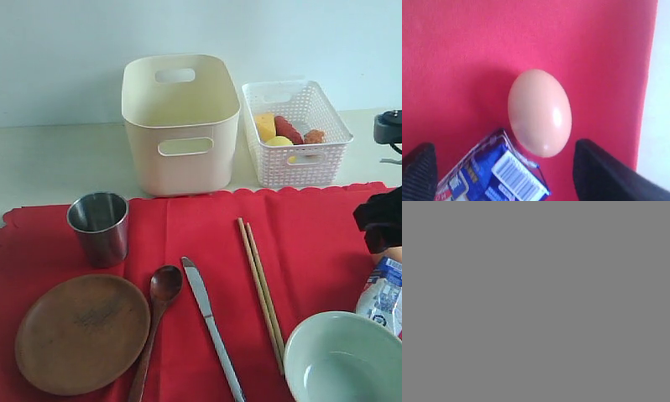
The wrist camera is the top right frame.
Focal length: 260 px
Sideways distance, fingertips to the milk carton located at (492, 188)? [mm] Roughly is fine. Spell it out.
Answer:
seven millimetres left
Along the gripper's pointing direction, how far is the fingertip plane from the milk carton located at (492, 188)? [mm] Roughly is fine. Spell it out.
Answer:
twenty-two millimetres
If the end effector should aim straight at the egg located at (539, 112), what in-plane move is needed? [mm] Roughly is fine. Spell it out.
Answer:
twenty-two millimetres right and four millimetres up
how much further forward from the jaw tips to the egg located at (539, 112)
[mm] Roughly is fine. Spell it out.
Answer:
forty-two millimetres
